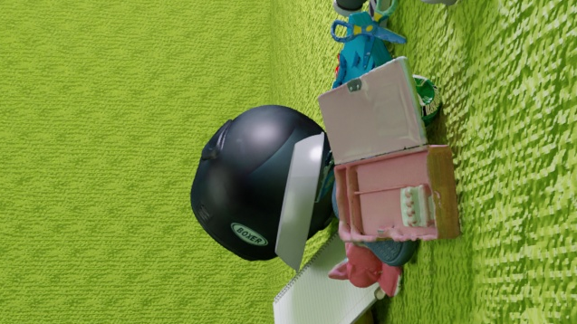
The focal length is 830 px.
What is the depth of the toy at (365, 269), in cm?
101.8
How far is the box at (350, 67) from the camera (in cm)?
114.2
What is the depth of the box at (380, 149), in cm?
85.8
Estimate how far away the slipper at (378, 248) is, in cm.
99.7
